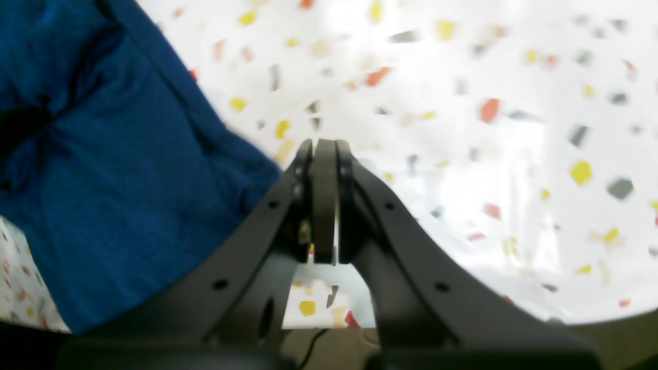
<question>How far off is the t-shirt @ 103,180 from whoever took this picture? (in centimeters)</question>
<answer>about 21.4cm</answer>
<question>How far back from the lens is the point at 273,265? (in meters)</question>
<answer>about 0.072m</answer>
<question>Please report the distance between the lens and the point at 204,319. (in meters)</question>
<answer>about 0.050m</answer>
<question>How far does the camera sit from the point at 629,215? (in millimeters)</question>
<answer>about 152mm</answer>
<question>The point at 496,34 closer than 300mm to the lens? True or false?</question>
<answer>true</answer>
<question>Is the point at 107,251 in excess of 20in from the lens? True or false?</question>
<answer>false</answer>
